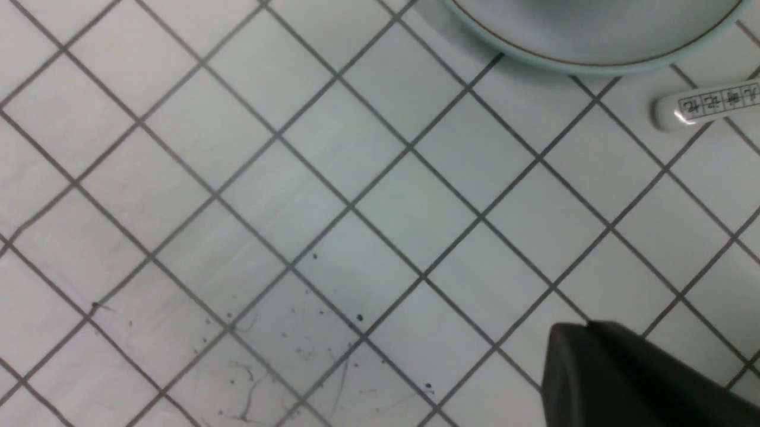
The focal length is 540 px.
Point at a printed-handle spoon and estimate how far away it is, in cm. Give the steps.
Location: (706, 107)
Opposite edges: (703, 88), (711, 120)
Size in pixels = √((711 − 703)² + (120 − 88)²) = 33 px
Actual size ≈ 1.6 cm
Distance from the camera = focal length × actual size / size in pixels = 540 × 1.6 / 33 = 26.2 cm
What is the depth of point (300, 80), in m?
0.26
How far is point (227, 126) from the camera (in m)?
0.25
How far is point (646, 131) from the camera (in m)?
0.27
